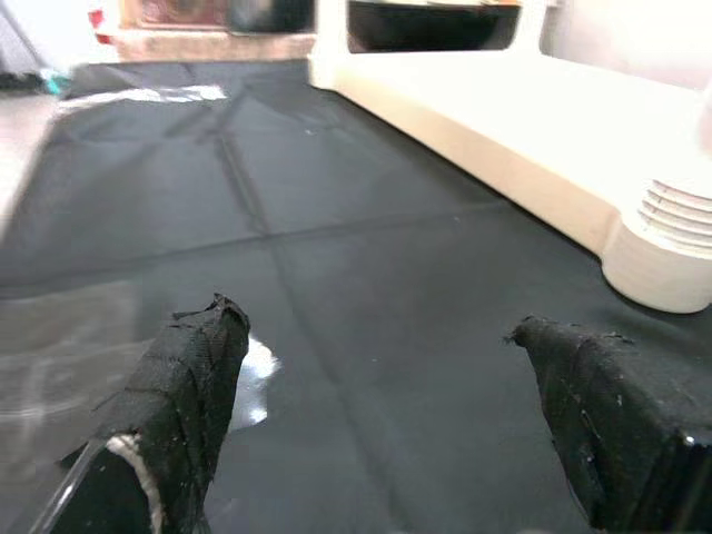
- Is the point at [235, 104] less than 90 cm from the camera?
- Yes
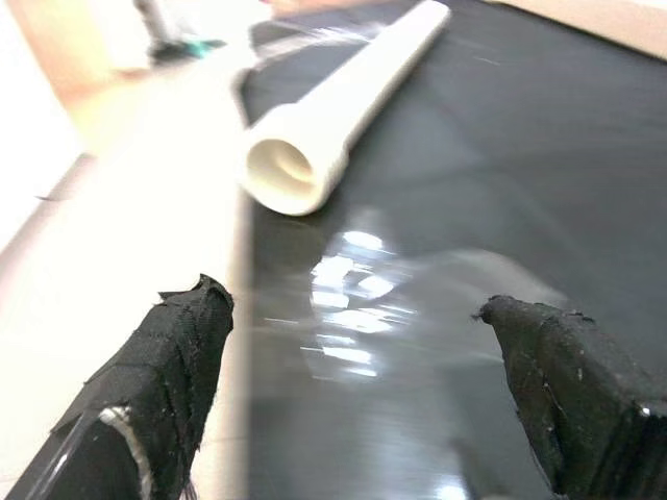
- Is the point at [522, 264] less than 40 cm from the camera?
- Yes
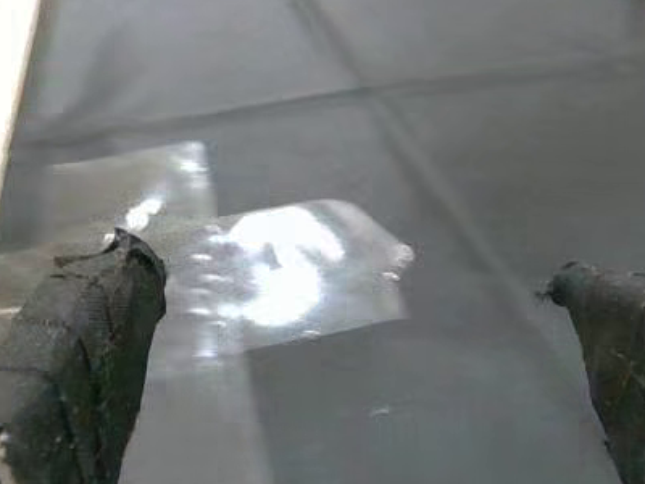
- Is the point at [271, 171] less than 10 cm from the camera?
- No
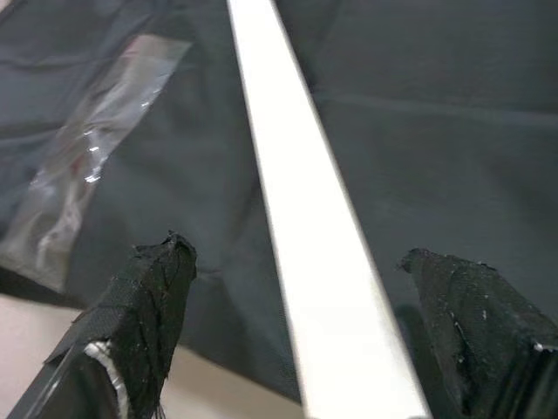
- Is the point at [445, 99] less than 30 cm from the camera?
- Yes
